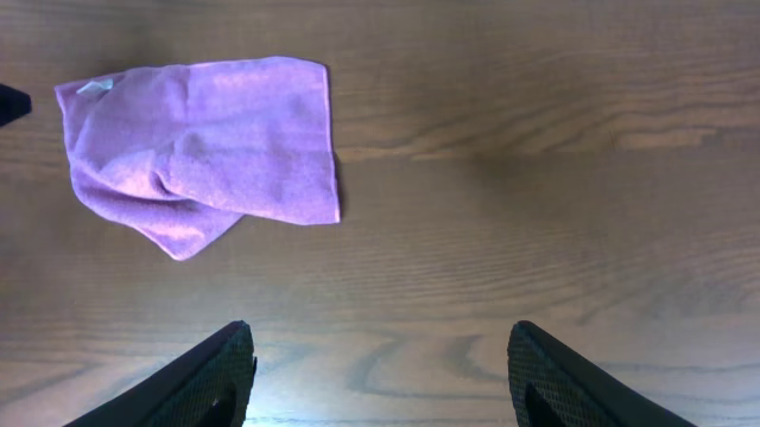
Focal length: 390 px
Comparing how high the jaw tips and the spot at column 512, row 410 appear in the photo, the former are higher.
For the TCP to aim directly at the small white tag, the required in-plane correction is 288 mm to the left and 25 mm up.
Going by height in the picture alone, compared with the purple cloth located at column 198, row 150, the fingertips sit lower.
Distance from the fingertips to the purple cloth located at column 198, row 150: 320 mm.
